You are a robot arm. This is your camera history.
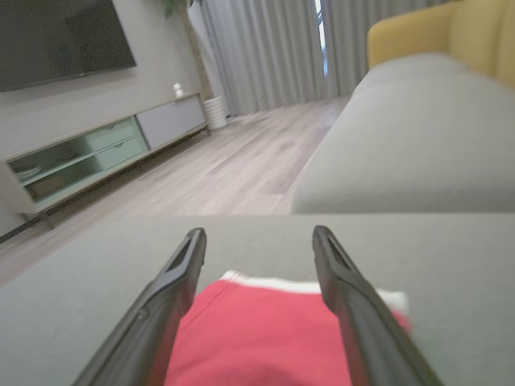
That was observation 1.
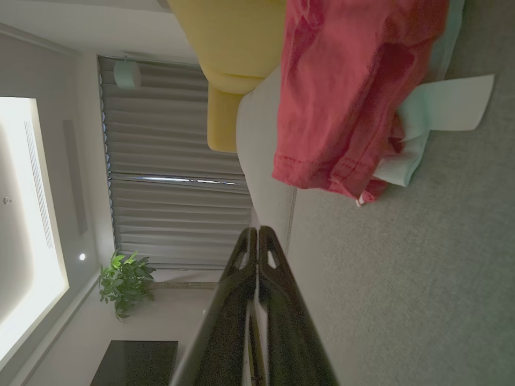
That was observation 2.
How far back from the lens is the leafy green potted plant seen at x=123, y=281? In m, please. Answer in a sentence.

It's about 3.11 meters away.

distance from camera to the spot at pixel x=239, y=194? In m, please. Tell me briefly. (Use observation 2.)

Close to 3.88 meters.

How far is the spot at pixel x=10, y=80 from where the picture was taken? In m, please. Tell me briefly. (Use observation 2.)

Somewhere near 2.24 meters.

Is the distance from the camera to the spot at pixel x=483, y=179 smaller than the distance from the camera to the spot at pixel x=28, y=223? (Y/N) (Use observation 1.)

Y.

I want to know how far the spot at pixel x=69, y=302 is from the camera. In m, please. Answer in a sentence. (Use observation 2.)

I'd estimate 3.15 meters.

